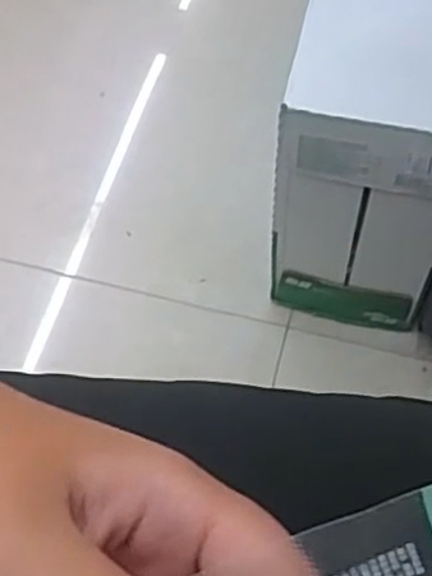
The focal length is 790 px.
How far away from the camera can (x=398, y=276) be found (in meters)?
0.899

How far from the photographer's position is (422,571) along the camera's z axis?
0.673ft

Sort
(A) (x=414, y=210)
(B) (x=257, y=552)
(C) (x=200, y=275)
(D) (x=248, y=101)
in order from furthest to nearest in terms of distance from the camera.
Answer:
(D) (x=248, y=101)
(C) (x=200, y=275)
(A) (x=414, y=210)
(B) (x=257, y=552)

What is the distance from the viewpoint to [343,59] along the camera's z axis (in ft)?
2.812

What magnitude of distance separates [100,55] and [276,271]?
561 mm

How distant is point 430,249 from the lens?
0.847 metres

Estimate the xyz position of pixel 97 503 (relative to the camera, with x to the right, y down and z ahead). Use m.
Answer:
(-0.030, 0.055, 0.205)

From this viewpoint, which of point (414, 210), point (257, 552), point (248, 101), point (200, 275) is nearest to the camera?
point (257, 552)

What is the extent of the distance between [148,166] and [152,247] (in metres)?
0.134

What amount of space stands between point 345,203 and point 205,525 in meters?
0.637

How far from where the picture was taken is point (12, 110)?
1244 millimetres

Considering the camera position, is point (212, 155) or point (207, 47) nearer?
point (212, 155)

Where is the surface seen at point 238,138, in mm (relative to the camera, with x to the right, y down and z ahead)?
(32, -217, 1131)

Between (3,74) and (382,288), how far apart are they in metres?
0.750

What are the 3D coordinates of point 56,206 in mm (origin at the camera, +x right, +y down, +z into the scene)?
(-225, -116, 1107)

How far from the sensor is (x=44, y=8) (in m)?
1.396

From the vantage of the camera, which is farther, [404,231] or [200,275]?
[200,275]

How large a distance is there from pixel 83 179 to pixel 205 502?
0.958 m

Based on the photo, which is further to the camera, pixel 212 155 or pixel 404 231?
pixel 212 155

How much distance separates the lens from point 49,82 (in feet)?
4.194

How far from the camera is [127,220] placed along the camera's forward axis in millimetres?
1097

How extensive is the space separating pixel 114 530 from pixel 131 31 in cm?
122.1

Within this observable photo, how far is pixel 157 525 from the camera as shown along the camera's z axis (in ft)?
0.686
